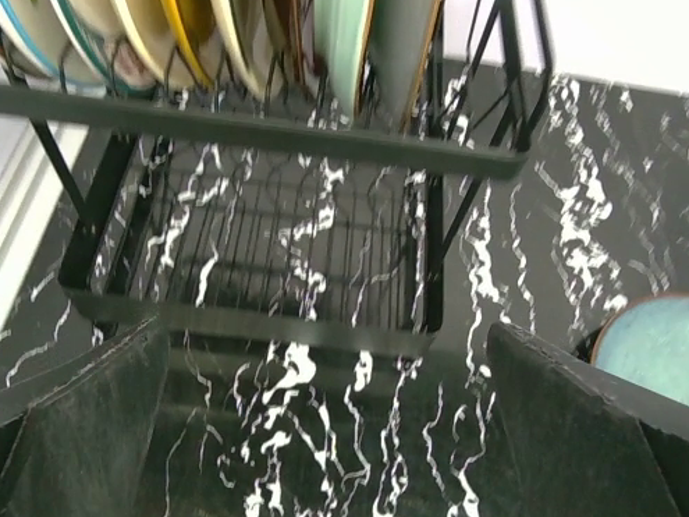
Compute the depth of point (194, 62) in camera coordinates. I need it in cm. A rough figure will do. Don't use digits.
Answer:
Twenty-five centimetres.
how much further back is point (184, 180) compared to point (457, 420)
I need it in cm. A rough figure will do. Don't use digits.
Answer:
Nine centimetres.
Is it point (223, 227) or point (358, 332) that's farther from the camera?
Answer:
Point (223, 227).
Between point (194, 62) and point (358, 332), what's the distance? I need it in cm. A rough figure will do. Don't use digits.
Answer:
Twenty-two centimetres.
